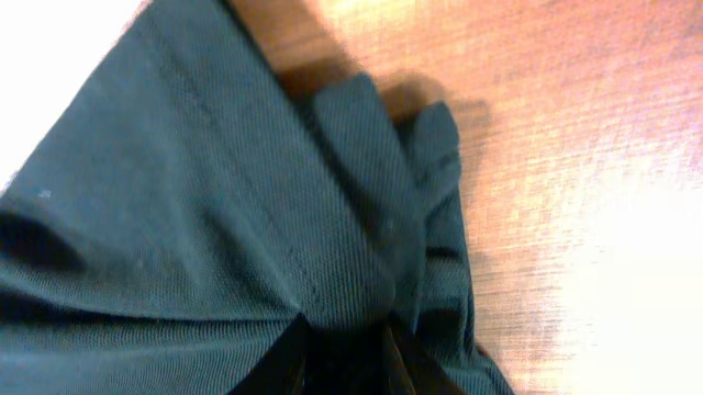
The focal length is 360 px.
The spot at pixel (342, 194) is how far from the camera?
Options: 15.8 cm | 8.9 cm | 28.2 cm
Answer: 8.9 cm
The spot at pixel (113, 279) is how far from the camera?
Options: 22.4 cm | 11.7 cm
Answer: 11.7 cm
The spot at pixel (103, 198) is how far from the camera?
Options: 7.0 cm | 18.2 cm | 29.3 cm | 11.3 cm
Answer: 11.3 cm
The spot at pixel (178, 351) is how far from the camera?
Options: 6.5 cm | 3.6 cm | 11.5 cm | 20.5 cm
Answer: 11.5 cm
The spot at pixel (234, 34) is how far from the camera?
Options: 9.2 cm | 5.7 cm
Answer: 9.2 cm
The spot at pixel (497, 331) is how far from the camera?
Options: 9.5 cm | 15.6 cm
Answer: 9.5 cm
